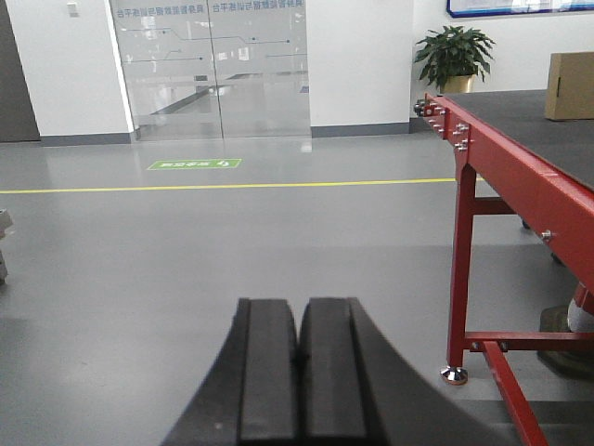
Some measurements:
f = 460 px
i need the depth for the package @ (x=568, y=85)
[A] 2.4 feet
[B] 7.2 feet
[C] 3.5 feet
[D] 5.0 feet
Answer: C
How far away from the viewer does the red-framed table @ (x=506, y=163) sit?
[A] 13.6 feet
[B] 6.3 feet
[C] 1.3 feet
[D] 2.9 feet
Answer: D
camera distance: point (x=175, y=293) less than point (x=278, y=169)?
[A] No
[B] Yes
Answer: B
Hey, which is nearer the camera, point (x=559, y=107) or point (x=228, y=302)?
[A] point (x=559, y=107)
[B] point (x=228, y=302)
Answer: A
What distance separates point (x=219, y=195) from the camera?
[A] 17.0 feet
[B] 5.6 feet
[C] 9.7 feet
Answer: C
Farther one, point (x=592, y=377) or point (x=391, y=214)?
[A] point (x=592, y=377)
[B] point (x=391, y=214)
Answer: B
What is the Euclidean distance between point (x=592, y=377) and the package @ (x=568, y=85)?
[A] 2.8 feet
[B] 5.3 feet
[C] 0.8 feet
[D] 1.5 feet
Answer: A
